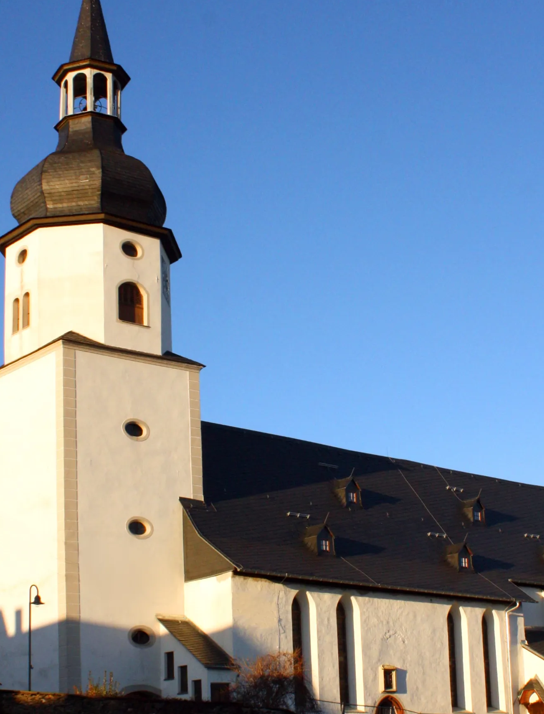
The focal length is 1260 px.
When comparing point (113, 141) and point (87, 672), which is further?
point (113, 141)

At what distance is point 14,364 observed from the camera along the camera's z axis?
3446cm

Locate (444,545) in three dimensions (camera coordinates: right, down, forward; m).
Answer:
(5.47, 6.01, 40.09)

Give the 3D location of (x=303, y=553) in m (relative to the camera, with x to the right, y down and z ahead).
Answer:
(0.87, 5.43, 34.96)

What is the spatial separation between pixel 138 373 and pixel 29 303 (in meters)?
3.63

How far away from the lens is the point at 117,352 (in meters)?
33.9

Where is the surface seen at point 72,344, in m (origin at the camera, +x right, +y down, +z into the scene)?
(-5.20, -0.33, 33.06)

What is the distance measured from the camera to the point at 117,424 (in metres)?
33.5

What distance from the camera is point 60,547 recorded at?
103 feet

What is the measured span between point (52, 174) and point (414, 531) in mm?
15856

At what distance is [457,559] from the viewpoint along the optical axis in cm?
3891

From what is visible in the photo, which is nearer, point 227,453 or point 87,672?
point 87,672

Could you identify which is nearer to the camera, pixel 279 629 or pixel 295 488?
pixel 279 629

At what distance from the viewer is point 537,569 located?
43.4 meters

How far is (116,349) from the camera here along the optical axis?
111ft

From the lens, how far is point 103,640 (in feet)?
102

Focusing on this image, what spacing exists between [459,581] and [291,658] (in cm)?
858

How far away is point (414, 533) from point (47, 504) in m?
12.9

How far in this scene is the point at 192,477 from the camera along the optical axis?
1362 inches

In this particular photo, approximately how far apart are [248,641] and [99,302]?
32.2ft

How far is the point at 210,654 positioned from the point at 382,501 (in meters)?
11.3
